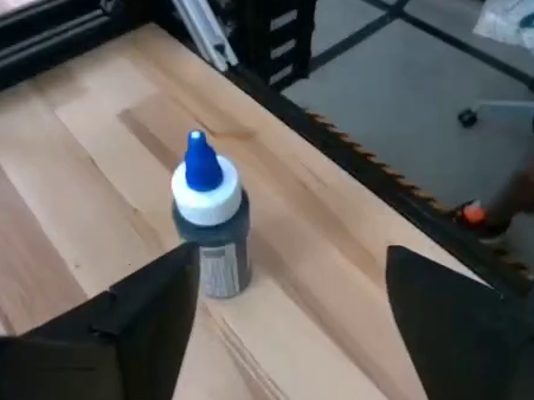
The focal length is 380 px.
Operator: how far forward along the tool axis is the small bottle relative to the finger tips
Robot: 1.8 inches.
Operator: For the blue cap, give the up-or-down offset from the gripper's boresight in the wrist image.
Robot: Up by 0.8 inches.
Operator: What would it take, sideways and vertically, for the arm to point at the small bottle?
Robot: Left by 1.3 inches, up by 0.1 inches.
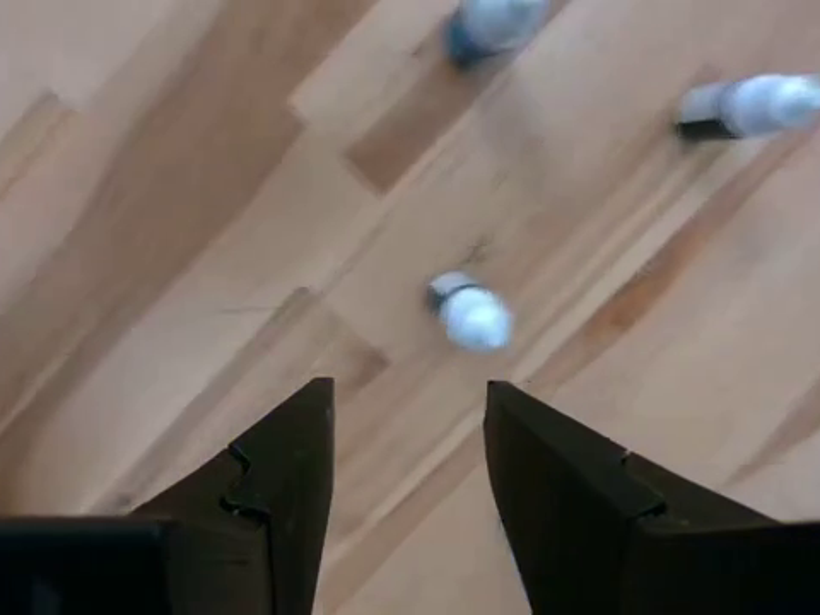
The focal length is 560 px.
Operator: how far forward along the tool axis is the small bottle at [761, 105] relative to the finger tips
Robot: 2.8 inches.
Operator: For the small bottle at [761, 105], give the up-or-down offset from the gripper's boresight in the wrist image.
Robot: Up by 2.3 inches.
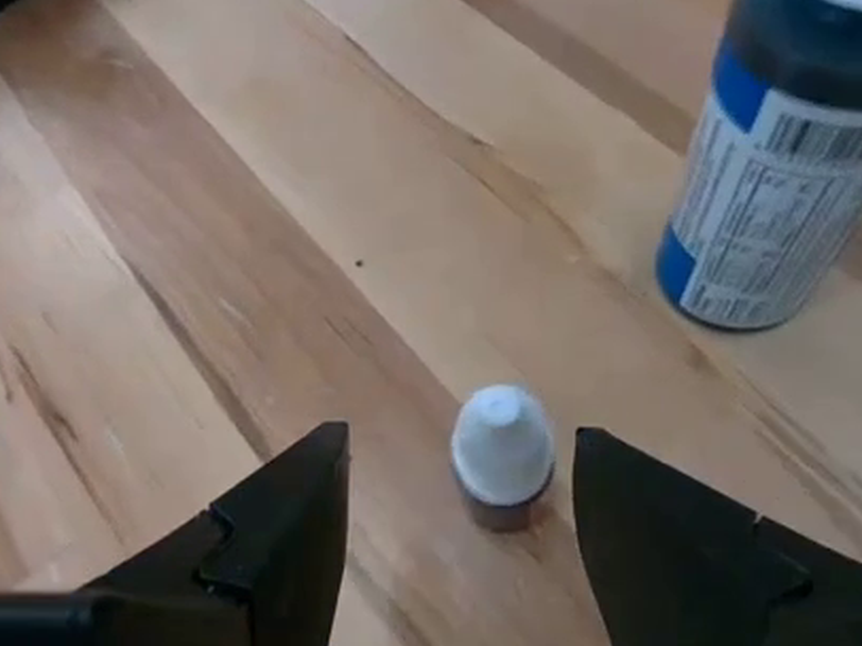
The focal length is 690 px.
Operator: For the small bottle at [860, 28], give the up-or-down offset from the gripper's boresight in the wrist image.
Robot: Up by 2.5 inches.
